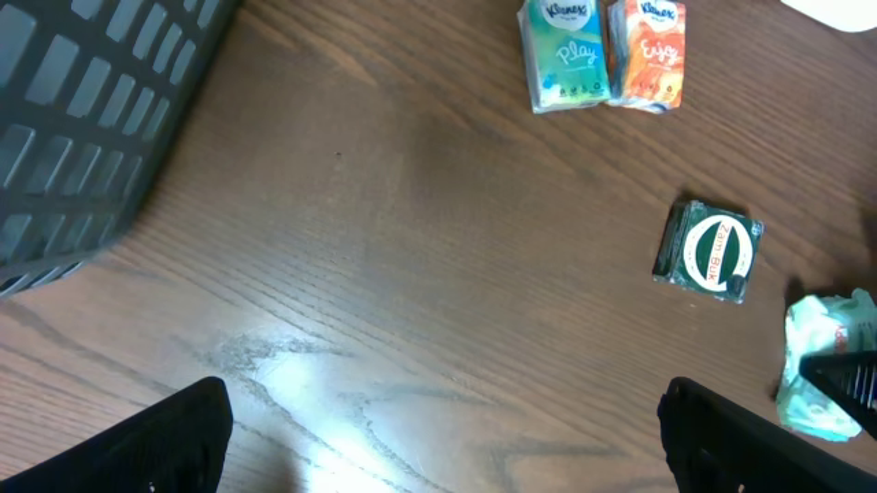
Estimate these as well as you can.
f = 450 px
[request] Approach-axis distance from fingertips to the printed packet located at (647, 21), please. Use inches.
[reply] 10.6 inches ahead.
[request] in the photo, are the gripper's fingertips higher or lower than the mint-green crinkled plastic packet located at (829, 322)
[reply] In the photo, the gripper's fingertips appear lower than the mint-green crinkled plastic packet located at (829, 322).
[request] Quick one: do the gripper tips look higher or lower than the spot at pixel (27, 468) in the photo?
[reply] The gripper tips are higher in the photo.
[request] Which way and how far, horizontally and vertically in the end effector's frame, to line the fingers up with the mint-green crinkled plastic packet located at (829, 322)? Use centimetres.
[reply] Go 30.1 centimetres to the right and 13.0 centimetres down.
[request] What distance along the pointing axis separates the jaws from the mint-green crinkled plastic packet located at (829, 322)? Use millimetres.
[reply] It's 211 millimetres.
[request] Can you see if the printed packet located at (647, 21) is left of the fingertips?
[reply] no
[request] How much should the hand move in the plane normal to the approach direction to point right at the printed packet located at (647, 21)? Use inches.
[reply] The sideways and vertical offset from the gripper's axis to the printed packet located at (647, 21) is 5.5 inches to the right and 3.1 inches up.
